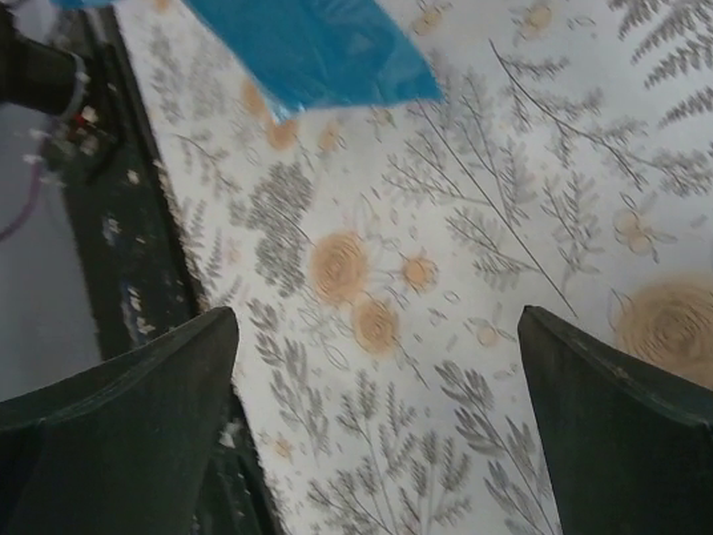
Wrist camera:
nearest to cam (the point at 91,401|the blue pack at 276,8):
The point at 91,401
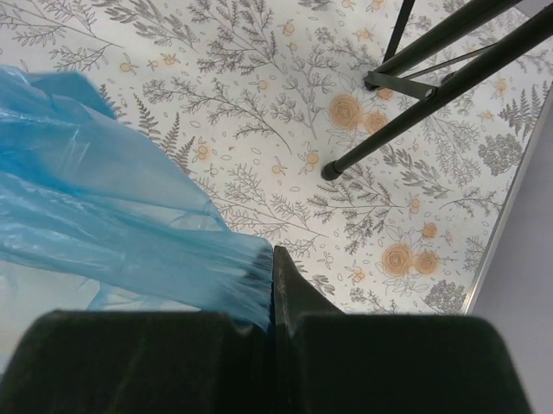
nearest to cam (the stand legs at 462,79|the point at 206,181):
The stand legs at 462,79
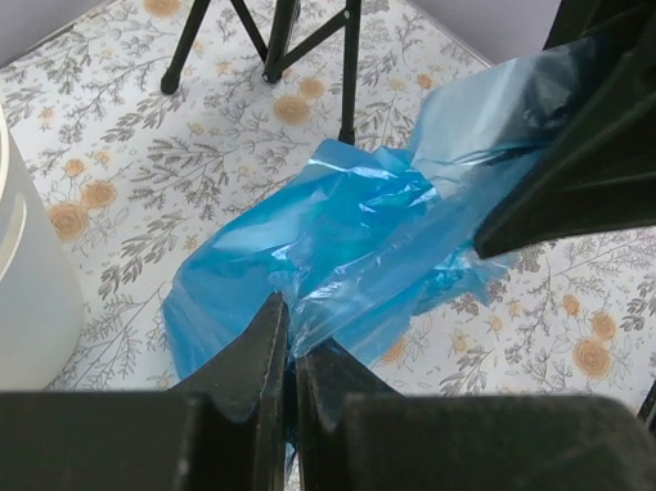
nearest to cam (the point at 374,63|the point at 525,145):
The point at 525,145
